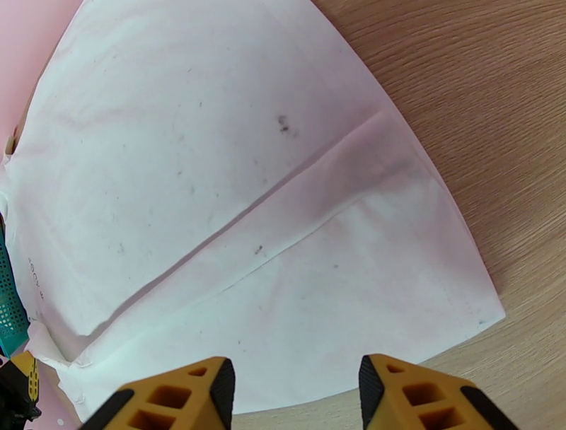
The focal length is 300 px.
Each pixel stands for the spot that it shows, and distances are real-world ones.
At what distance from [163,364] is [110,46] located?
0.909ft

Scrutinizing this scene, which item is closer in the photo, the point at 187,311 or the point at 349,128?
the point at 349,128

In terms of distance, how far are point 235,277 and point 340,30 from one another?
0.471ft

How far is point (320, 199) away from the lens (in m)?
0.140

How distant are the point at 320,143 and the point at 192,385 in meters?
0.112

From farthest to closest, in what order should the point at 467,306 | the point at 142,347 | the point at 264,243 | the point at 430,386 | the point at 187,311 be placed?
the point at 142,347 > the point at 187,311 > the point at 264,243 > the point at 467,306 > the point at 430,386

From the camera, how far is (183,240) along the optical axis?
0.174m

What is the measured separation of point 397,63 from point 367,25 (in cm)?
2.5

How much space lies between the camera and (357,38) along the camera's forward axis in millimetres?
120

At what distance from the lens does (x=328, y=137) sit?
0.134 m

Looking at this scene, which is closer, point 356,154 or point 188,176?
point 356,154

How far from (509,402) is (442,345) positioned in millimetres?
75

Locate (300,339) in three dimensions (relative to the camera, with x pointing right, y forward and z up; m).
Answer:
(0.003, 0.156, -0.064)

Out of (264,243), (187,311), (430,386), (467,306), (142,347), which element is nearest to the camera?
(430,386)

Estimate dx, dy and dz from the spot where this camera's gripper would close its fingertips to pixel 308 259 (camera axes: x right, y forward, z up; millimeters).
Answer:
(5, 57, 31)

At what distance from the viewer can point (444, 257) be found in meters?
0.123

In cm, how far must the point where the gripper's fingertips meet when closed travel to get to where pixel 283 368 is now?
8.4

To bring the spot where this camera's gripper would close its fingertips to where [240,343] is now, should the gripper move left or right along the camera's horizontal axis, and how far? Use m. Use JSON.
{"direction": "left", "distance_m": 0.035}

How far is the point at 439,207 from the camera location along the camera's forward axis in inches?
4.75

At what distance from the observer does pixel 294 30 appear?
0.129m

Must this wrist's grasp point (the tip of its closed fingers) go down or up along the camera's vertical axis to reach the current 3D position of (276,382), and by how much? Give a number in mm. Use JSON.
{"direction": "down", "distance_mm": 52}

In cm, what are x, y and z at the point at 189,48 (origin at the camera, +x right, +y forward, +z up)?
(-6.6, 15.3, 10.9)

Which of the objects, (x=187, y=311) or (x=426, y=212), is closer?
(x=426, y=212)

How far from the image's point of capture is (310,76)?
0.431ft

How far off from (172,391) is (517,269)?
5.87 inches

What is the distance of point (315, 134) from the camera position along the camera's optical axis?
0.445 ft

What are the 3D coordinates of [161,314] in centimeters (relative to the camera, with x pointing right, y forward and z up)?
(-9.8, 19.5, -6.7)
